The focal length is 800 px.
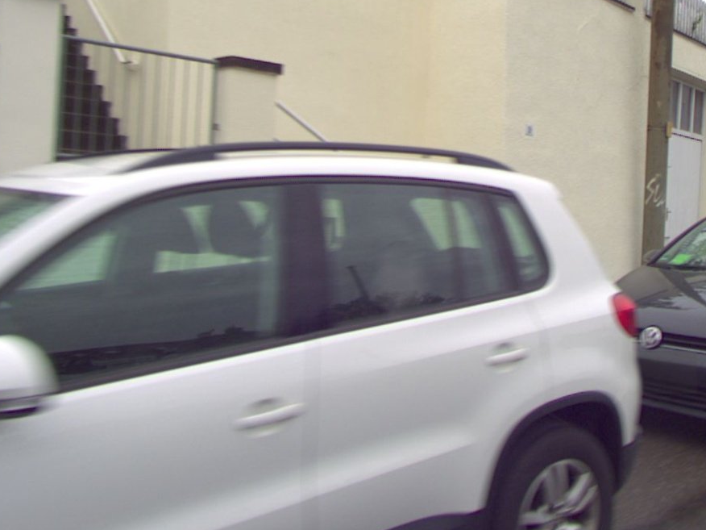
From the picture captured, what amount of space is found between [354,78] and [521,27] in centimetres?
195

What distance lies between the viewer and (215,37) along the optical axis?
7.82 m

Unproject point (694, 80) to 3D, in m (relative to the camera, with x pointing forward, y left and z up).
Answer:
(12.59, -5.63, 2.91)

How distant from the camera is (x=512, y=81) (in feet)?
28.2

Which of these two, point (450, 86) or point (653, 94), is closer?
point (450, 86)

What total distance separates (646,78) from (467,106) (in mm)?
3404

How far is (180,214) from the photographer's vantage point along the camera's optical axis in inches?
90.4

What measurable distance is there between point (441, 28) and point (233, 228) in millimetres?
7660

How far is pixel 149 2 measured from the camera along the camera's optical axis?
798 centimetres

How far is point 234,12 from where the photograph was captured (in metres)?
7.94

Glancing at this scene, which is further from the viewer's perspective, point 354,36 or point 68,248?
point 354,36

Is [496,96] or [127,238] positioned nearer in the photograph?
[127,238]

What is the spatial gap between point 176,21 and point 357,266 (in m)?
5.03

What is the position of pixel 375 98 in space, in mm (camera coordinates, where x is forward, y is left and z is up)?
(9067, -262, 1829)

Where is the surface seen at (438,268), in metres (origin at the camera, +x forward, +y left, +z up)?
(3.43, -0.37, -0.01)

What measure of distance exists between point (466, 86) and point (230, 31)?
9.16 feet

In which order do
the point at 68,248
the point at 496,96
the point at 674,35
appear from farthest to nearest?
the point at 674,35 → the point at 496,96 → the point at 68,248

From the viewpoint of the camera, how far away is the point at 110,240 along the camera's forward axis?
7.05ft

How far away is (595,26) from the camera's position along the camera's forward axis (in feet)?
32.1

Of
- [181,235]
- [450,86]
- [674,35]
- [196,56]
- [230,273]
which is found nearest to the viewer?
[181,235]

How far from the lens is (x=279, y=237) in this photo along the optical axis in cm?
246

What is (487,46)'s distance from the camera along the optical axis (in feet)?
28.8

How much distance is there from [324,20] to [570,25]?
3055 mm
